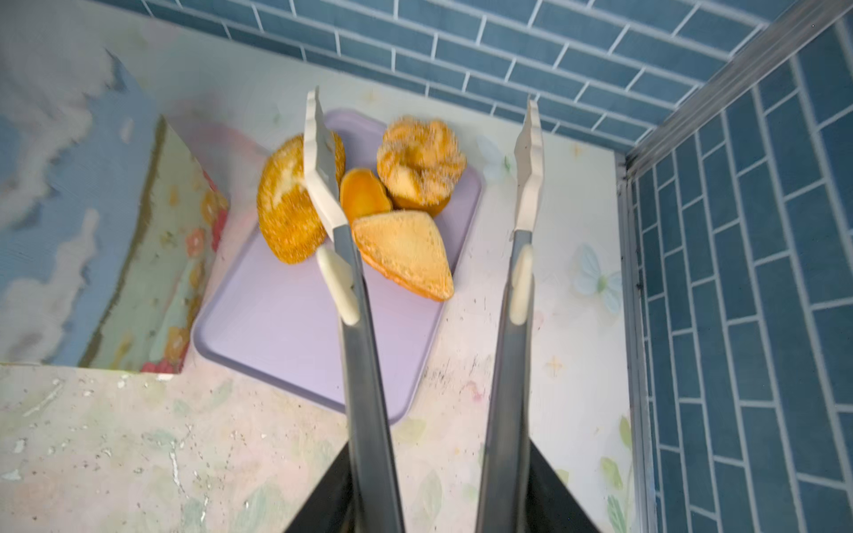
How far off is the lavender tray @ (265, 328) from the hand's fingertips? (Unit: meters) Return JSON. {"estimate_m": 0.346}
